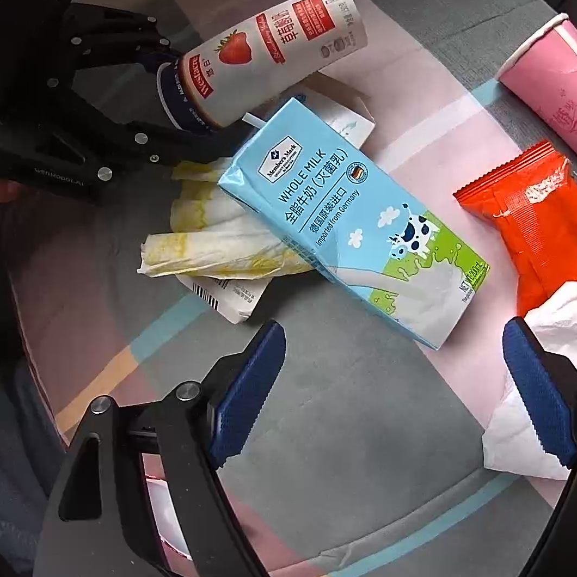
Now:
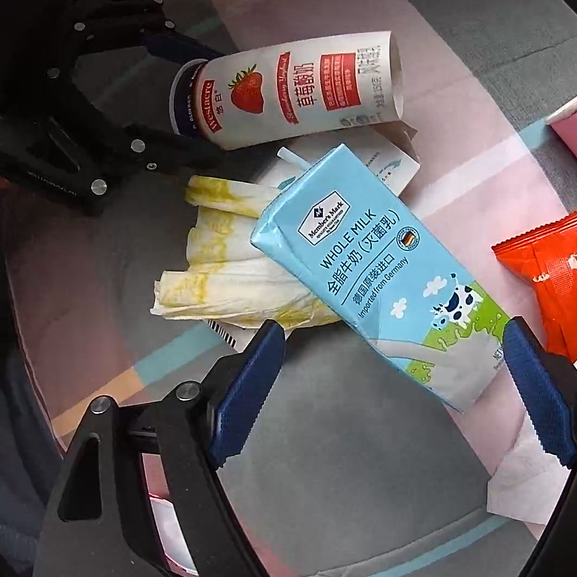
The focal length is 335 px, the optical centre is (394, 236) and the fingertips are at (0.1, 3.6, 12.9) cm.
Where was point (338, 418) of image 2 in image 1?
[317, 374]
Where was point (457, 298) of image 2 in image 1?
[412, 228]
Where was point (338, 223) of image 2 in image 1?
[293, 163]
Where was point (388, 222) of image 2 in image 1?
[338, 159]
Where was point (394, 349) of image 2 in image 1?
[355, 278]
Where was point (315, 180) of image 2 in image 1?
[271, 128]
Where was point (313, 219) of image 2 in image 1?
[271, 161]
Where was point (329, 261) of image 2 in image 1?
[286, 195]
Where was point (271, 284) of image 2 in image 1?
[244, 237]
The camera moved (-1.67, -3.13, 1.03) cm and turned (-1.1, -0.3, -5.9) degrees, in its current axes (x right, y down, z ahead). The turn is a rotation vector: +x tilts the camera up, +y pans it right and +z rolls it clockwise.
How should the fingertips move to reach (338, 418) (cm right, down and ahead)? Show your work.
In image 1: (317, 374)
Lens distortion: too large to triangulate
Estimated depth ~ 16.5 cm
Right of the camera ~ -3.1 cm
Down from the camera ~ 10.1 cm
From the fingertips = (right, down, depth) - fingertips = (-3.1, 10.1, 16.5) - (0.1, 3.6, 12.9) = (-3.2, 6.5, 3.6) cm
Between the fingers? no
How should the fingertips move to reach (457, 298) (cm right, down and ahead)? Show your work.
In image 1: (412, 228)
Lens distortion: small
With the camera's turn undone = (412, 228) rotated by (1.1, 0.3, 5.9) degrees = (415, 224)
Disparity in y = 224 - 298 = -74 px
Pixels from centre = 224 - 236 = -12 px
Depth = (focal length * move down - pixels from centre * move ahead) / disparity = (335 * (-3.13) - (-12) * 1.03) / (-74) = (-1048.55 - (-12.36)) / (-74) = -1036.19 / (-74) = 14.0 cm
Right of the camera = (x - centre x) * depth / focal length = (457 - 394) * 14.0 / 335 = 2.6 cm
Down from the camera = (y - centre y) * depth / focal length = (298 - 236) * 14.0 / 335 = 2.6 cm
From the fingertips = (right, down, depth) - fingertips = (2.6, 2.6, 14.0) - (0.1, 3.6, 12.9) = (2.5, -1.0, 1.1) cm
Between the fingers? maybe
